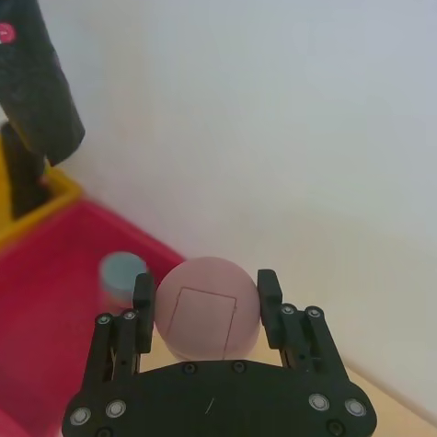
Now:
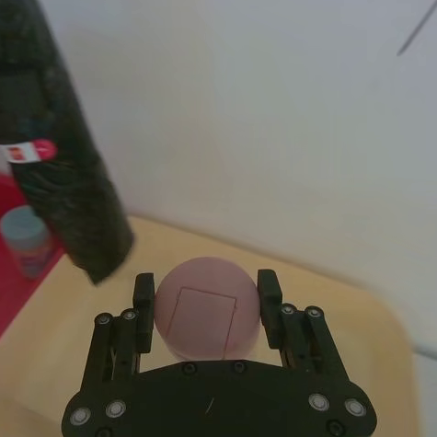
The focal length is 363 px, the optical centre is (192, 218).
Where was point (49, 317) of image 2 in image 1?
hidden
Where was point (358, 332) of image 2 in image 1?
out of view
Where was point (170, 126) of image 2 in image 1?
[304, 222]
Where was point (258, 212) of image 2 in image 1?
[367, 328]
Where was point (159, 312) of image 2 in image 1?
on the gripper
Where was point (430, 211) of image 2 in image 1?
out of view
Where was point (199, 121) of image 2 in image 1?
[339, 228]
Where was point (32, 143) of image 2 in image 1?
moved
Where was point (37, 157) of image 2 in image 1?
moved
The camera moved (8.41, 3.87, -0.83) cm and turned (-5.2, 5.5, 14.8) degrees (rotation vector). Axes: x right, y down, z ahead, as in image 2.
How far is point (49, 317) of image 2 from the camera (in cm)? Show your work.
Same point in image 1: hidden, so can't triangulate
Depth: about 36.5 cm
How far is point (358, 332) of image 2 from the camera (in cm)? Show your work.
Same point in image 1: out of view, so can't triangulate
Depth: about 40.4 cm
